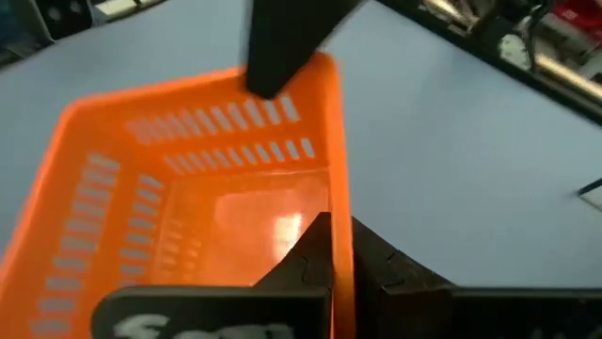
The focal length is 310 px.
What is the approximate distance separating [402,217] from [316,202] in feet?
0.466

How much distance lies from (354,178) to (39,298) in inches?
8.49

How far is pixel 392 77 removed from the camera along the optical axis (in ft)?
1.296

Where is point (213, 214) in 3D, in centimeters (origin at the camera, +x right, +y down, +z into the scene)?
(-4.5, 2.1, 15.4)

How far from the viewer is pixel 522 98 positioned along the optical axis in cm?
46.9

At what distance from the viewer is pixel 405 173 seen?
293 millimetres

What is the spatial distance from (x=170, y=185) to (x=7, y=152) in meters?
0.125

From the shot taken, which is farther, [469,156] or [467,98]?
[467,98]

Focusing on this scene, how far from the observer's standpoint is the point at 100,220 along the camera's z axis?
0.131 meters

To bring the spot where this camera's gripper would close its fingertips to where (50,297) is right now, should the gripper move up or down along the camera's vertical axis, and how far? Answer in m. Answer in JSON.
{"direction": "down", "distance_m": 0.028}

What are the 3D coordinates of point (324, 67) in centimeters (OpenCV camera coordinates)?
(0.7, -3.3, 9.6)

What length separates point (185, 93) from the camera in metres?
0.115

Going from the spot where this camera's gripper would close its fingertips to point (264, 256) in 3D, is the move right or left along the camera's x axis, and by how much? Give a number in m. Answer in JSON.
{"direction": "left", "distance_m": 0.028}

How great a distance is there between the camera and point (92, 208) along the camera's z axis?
128 millimetres

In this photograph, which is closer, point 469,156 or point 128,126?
point 128,126

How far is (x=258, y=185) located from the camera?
0.501ft

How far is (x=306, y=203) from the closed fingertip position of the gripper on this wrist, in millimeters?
35

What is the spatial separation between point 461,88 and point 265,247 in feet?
1.333

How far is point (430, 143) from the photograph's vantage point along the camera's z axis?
333mm

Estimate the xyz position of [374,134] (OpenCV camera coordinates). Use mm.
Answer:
(75, -39, 315)

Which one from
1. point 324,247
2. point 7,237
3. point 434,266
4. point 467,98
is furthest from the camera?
point 467,98

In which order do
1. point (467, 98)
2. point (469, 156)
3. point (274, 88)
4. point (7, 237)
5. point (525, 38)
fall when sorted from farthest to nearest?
point (525, 38) > point (467, 98) > point (469, 156) > point (7, 237) > point (274, 88)

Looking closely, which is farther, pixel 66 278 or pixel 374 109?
pixel 374 109

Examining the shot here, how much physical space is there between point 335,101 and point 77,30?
0.259m

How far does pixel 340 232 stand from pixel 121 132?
11.4 centimetres

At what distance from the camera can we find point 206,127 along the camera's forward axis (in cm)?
13.1

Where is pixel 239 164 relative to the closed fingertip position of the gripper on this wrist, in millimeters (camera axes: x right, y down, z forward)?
(-42, -22, 42)
